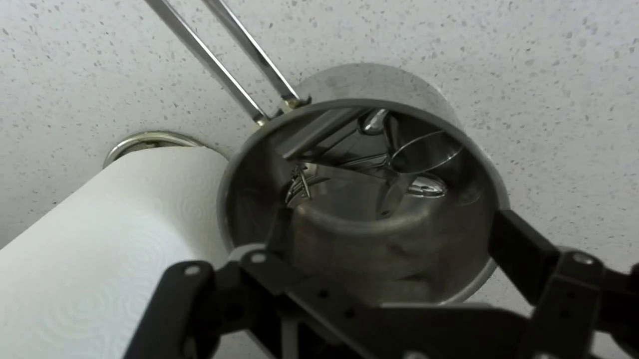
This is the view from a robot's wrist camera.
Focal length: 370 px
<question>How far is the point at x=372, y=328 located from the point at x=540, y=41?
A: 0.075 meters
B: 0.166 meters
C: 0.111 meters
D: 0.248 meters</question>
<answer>D</answer>
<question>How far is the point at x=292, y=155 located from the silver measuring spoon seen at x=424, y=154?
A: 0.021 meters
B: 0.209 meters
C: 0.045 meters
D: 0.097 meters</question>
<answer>D</answer>
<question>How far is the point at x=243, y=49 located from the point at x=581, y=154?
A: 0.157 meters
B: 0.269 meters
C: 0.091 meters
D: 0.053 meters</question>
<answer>B</answer>
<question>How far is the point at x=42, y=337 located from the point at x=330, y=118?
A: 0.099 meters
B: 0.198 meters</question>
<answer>B</answer>
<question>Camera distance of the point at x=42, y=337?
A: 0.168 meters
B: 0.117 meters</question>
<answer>A</answer>
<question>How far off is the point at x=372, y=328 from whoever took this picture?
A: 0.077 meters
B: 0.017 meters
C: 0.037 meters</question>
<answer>A</answer>
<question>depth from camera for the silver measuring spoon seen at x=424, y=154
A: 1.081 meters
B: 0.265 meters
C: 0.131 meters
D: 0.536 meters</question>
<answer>B</answer>
